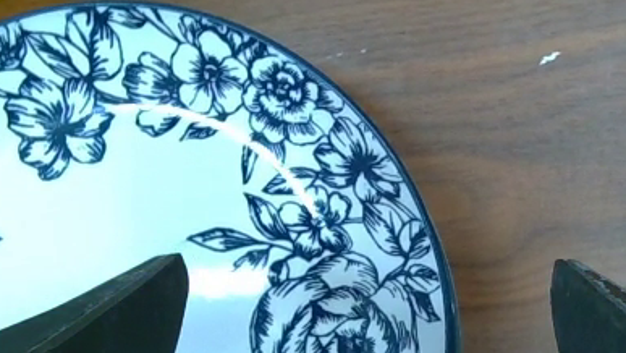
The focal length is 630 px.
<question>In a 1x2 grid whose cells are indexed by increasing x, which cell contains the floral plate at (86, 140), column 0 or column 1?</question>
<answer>Column 0</answer>
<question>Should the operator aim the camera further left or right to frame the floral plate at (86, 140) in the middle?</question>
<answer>Left</answer>
